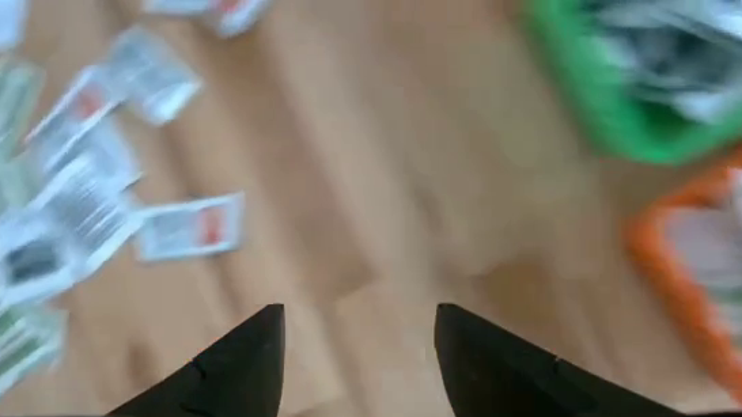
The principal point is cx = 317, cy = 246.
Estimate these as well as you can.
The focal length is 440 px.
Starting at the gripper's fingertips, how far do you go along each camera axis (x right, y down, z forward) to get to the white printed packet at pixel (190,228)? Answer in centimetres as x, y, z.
(-8.8, -2.7, 14.8)
